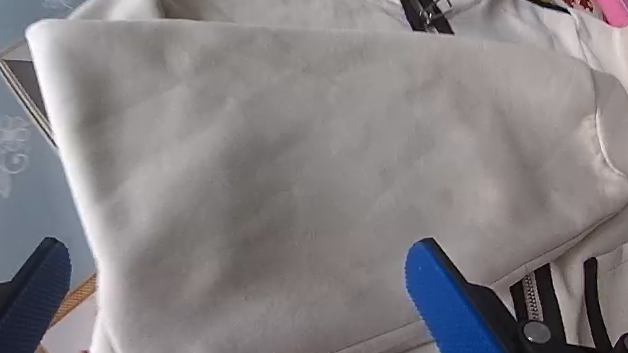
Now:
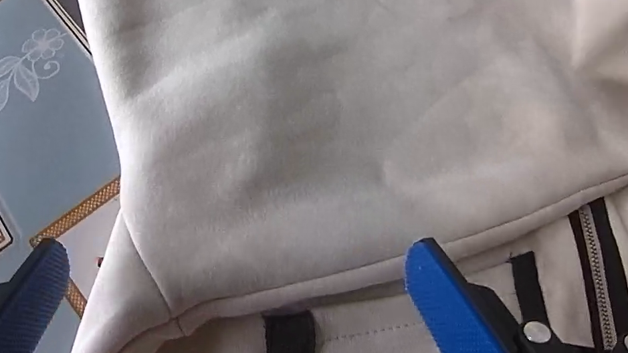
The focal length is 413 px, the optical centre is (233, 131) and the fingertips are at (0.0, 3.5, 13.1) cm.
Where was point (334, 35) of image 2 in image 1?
[292, 122]
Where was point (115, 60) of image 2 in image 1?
[81, 157]
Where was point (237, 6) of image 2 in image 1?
[196, 96]
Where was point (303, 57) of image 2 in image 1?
[261, 150]
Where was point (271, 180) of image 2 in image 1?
[231, 285]
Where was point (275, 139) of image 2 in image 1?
[235, 242]
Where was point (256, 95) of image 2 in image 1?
[217, 198]
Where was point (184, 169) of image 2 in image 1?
[154, 277]
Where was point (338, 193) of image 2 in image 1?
[291, 292]
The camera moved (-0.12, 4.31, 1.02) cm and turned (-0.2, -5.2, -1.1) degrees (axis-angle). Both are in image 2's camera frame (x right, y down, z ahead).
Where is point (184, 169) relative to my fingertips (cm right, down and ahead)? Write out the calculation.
In image 1: (154, 277)
Lens distortion: too large to triangulate
Depth by eye ≈ 14.1 cm
Right of the camera = (x − centre x) × depth / focal length = (184 − 233) × 14.1 / 413 = -1.7 cm
Down from the camera = (y − centre y) × depth / focal length = (169 − 131) × 14.1 / 413 = 1.3 cm
From the fingertips = (right, down, depth) − fingertips = (-1.7, 1.3, 14.1) − (0.0, 3.5, 13.1) = (-1.7, -2.2, 1.0) cm
Is that point where the fingertips would close? no
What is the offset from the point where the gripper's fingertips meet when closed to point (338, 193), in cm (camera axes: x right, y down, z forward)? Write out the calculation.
In image 1: (291, 292)
Lens distortion: too large to triangulate
Depth by eye ≈ 13.9 cm
Right of the camera = (x − centre x) × depth / focal length = (338 − 233) × 13.9 / 413 = 3.5 cm
Down from the camera = (y − centre y) × depth / focal length = (193 − 131) × 13.9 / 413 = 2.1 cm
From the fingertips = (right, down, depth) − fingertips = (3.5, 2.1, 13.9) − (0.0, 3.5, 13.1) = (3.5, -1.4, 0.8) cm
Is that point where the fingertips would close? maybe
